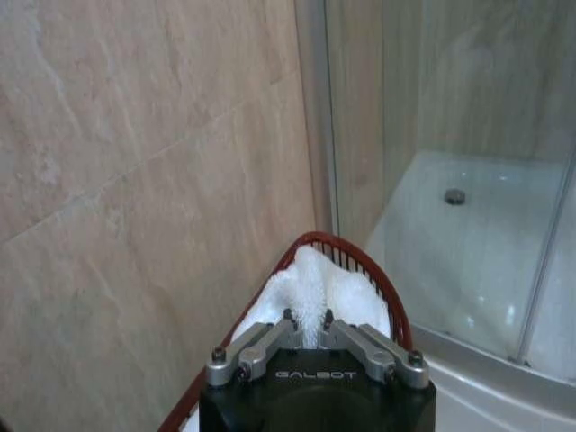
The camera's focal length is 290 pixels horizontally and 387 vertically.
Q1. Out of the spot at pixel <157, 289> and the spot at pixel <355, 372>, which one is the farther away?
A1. the spot at pixel <157, 289>

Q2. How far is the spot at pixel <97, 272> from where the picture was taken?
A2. approx. 28.1cm

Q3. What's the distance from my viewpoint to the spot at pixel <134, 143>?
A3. approx. 29.1cm

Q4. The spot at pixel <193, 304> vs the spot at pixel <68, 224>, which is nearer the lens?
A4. the spot at pixel <68, 224>

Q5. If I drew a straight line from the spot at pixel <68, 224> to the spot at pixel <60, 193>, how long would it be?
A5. approx. 2.1cm

